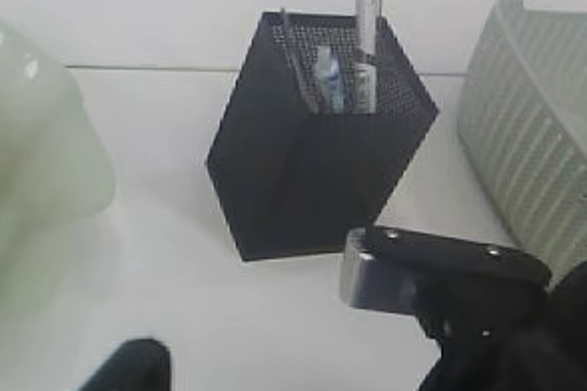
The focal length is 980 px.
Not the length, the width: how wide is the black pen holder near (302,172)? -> Approximately 9.4 cm.
